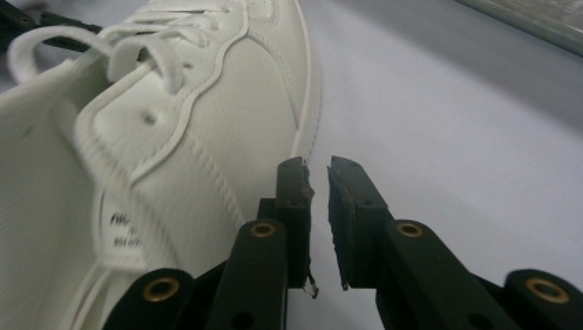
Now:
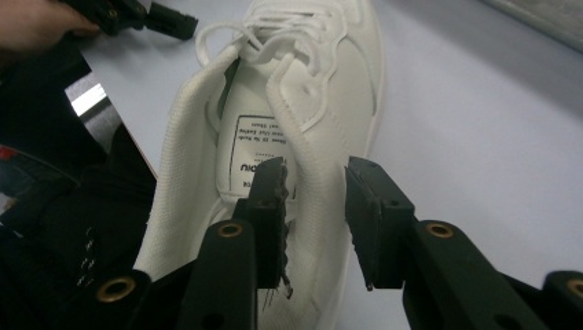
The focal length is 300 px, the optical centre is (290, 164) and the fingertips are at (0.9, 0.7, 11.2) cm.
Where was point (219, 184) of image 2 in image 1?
[92, 242]
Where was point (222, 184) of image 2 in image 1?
[94, 243]
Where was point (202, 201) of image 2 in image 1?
[73, 267]
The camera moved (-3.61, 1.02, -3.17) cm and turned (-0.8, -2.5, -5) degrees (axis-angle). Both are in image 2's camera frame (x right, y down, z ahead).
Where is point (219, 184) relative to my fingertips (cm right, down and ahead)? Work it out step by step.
In image 1: (92, 242)
Lens distortion: small
Without the rotation = (92, 242) rotated by (0.8, 2.5, 5) degrees = (105, 219)
Shift in x = 105 − 219 = -114 px
Pixels from centre = 105 − 290 = -185 px
Depth = (focal length × move right − pixels from centre × move ahead) ÷ shift = (300 × (-3.61) − (-185) × (-3.17)) ÷ (-114) = (-1083 − 586.45) ÷ (-114) = -1669.45 ÷ (-114) = 14.6 cm
Right of the camera = (x − centre x) × depth ÷ focal length = (219 − 290) × 14.6 ÷ 300 = -3.5 cm
Down from the camera = (y − centre y) × depth ÷ focal length = (184 − 164) × 14.6 ÷ 300 = 1.0 cm
From the fingertips = (right, down, depth) − fingertips = (-3.5, 1.0, 14.6) − (0.9, 0.7, 11.2) = (-4.4, 0.3, 3.4) cm
Between the fingers? no
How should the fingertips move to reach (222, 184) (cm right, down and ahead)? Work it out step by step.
In image 1: (94, 243)
Lens distortion: small
Without the rotation = (94, 243) rotated by (0.8, 2.5, 5) degrees = (107, 220)
Shift in x = 107 − 222 = -115 px
Pixels from centre = 107 − 290 = -183 px
Depth = (focal length × move right − pixels from centre × move ahead) ÷ shift = (300 × (-3.61) − (-183) × (-3.17)) ÷ (-115) = (-1083 − 580.11) ÷ (-115) = -1663.11 ÷ (-115) = 14.5 cm
Right of the camera = (x − centre x) × depth ÷ focal length = (222 − 290) × 14.5 ÷ 300 = -3.3 cm
Down from the camera = (y − centre y) × depth ÷ focal length = (184 − 164) × 14.5 ÷ 300 = 1.0 cm
From the fingertips = (right, down, depth) − fingertips = (-3.3, 1.0, 14.5) − (0.9, 0.7, 11.2) = (-4.2, 0.3, 3.3) cm
Between the fingers? no
